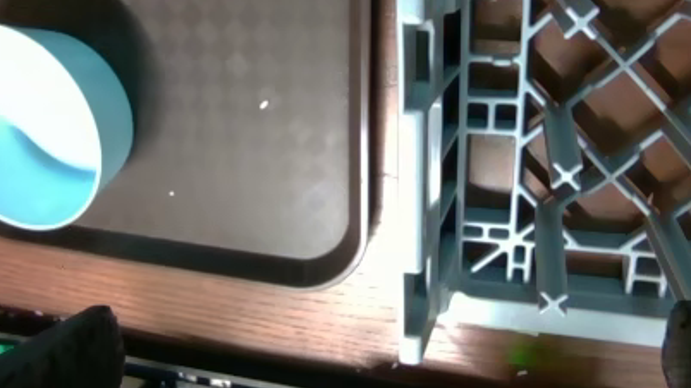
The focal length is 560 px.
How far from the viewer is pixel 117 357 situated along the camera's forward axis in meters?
0.101

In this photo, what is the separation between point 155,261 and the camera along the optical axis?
0.375m

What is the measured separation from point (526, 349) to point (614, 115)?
150 mm

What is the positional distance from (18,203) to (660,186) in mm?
365

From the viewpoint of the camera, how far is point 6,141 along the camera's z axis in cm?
36.5

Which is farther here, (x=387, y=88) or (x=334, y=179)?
(x=334, y=179)

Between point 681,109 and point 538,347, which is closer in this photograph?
point 681,109

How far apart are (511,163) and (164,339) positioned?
283 millimetres

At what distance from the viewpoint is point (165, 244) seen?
1.236ft

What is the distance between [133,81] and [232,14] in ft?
0.263

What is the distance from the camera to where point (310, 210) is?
334mm

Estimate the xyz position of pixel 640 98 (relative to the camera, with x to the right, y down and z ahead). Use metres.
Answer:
(0.140, -0.045, 0.253)

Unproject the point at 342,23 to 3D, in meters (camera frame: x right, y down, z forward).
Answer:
(-0.001, -0.088, 0.282)

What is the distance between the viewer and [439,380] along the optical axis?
0.362 m

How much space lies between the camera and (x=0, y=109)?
0.358 meters

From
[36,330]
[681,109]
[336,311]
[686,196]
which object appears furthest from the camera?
[36,330]

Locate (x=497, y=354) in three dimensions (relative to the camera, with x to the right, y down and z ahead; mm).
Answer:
(92, 97, 340)

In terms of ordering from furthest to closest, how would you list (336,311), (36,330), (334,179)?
(36,330), (336,311), (334,179)

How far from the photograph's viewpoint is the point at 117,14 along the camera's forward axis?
31.9 centimetres

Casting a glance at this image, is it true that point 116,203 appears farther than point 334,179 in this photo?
Yes

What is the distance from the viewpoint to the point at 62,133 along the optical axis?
0.363 m

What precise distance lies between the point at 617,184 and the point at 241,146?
8.06 inches

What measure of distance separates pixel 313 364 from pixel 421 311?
0.174m
